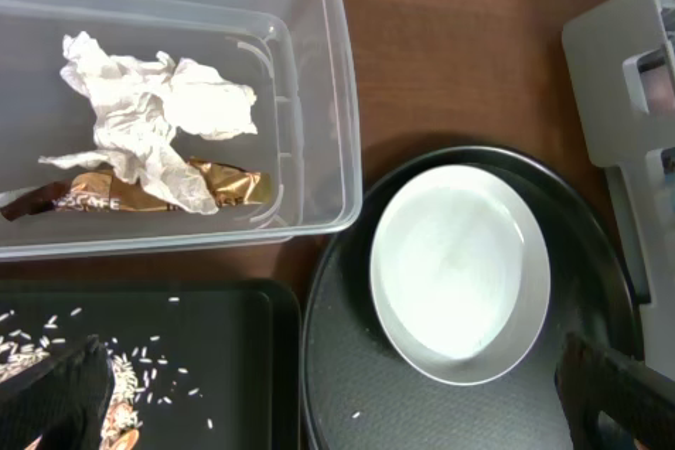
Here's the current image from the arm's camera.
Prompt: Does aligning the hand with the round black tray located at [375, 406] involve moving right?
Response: Yes.

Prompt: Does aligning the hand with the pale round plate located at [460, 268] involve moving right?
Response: Yes.

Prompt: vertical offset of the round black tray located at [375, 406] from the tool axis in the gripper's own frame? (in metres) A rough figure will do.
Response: Move the gripper 0.24 m down.

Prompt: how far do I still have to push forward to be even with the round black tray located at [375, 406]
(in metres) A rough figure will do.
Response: Estimated 0.18 m.

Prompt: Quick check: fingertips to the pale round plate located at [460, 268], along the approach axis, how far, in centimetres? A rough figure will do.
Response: Still 27 cm.

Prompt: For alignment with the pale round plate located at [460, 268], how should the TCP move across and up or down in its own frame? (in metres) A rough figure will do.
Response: Go 0.11 m right and 0.17 m down.

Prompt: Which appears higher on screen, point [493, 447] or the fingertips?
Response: The fingertips are higher in the camera image.

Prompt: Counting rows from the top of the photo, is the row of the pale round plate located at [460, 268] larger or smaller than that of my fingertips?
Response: The row number is smaller for the pale round plate located at [460, 268].

